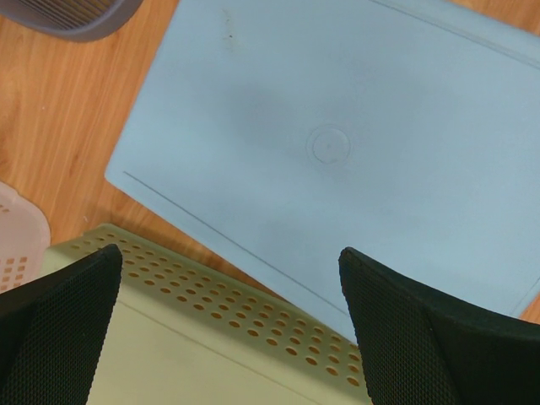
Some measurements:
<question>Is the grey bin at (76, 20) positioned less than 0.12 meters from the arm's fingertips? Return a boolean.</question>
<answer>False</answer>
